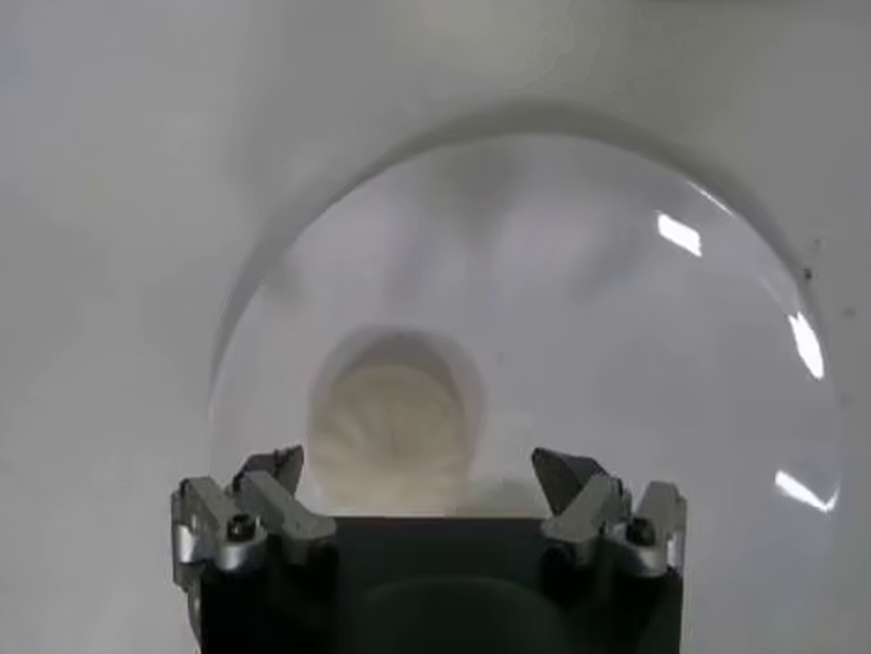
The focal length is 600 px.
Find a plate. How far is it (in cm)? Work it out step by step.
Pixel: (599, 297)
Endpoints: (278, 259), (837, 467)
Size in the image = sqrt((837 - 278)**2 + (467 - 259)**2) = 596 px
Real size ~ 31.2 cm
Depth = focal length * real size / size in the image = 600 * 31.2 / 596 = 31.4 cm
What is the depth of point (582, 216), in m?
0.30
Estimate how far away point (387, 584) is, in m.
0.14
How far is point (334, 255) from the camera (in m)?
0.29
